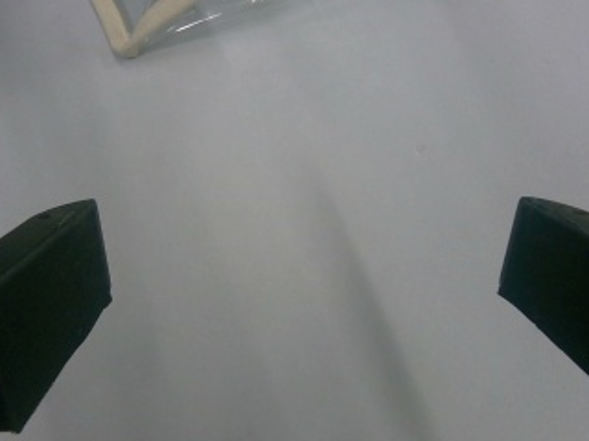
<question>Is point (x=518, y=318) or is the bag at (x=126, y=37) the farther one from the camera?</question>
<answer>The bag at (x=126, y=37).</answer>
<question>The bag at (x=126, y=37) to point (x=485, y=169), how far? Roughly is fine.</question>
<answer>19 centimetres.</answer>
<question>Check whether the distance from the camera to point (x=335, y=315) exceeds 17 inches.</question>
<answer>No.</answer>
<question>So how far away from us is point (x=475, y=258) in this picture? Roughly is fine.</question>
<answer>18 centimetres.</answer>
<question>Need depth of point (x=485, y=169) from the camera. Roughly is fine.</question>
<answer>19 centimetres.</answer>
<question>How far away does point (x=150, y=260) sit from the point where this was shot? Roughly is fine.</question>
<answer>18 centimetres.</answer>
